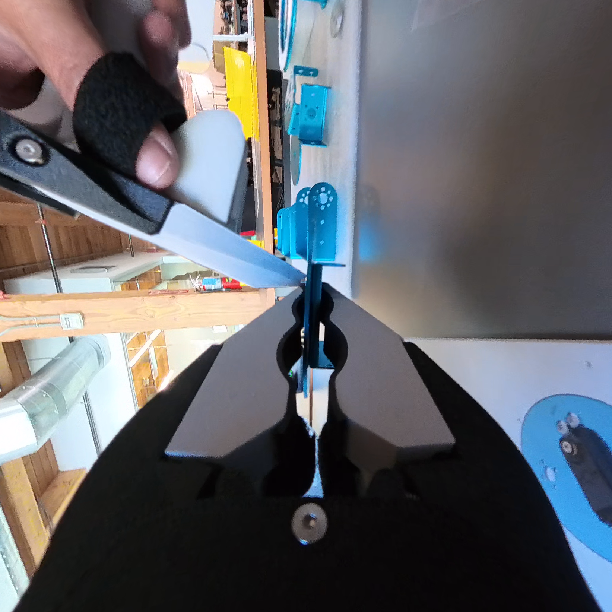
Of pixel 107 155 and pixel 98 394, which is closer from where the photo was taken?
pixel 107 155

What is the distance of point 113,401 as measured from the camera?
4.042m

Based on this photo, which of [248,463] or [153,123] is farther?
[153,123]

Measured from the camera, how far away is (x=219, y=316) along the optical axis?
99.43 inches

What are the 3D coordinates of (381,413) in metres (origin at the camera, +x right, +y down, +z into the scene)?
(0.019, 0.026, 0.072)

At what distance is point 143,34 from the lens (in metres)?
0.122

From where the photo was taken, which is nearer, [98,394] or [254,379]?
[254,379]

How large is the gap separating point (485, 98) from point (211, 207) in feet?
0.345

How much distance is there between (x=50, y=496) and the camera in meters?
3.742

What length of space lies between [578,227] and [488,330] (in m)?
0.042

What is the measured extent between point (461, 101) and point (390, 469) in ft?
0.427

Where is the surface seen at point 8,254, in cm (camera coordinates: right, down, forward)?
(-337.8, -57.7, 357.2)

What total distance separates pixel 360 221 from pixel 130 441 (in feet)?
0.639

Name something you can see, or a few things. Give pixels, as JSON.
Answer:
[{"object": "round teal metal disc", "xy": [288, 9]}]

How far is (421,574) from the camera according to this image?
1.67 inches

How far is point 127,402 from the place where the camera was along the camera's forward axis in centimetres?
409.2

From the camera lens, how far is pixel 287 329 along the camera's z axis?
0.101 m

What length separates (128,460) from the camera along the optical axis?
63 mm
